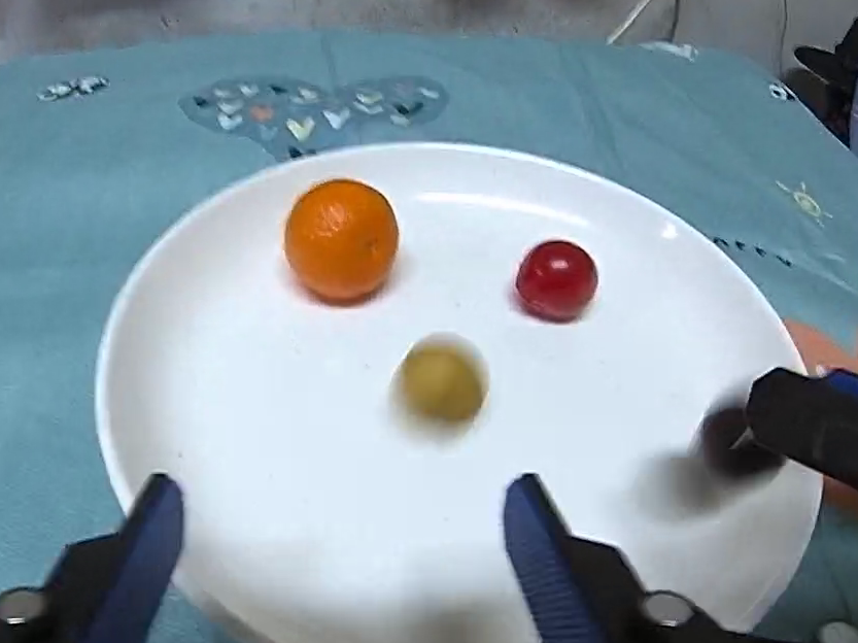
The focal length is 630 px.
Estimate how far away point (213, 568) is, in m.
0.154
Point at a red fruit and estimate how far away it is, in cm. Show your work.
Position in the image: (554, 279)
Edge pixels: (544, 321), (569, 241)
Size in pixels = √((569 − 544)² + (321 − 241)²) = 84 px
Physical size ≈ 3.3 cm
Distance from the camera = focal length × physical size ÷ size in pixels = 630 × 3.3 ÷ 84 = 24.8 cm
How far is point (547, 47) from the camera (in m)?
0.478
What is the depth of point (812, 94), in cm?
94.9
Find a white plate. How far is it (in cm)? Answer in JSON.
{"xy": [299, 493], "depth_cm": 19.4}
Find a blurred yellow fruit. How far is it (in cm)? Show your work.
Position in the image: (440, 380)
Edge pixels: (396, 381), (486, 386)
Size in pixels = √((486 − 396)² + (386 − 381)²) = 90 px
Physical size ≈ 2.9 cm
Distance from the camera = focal length × physical size ÷ size in pixels = 630 × 2.9 ÷ 90 = 20.3 cm
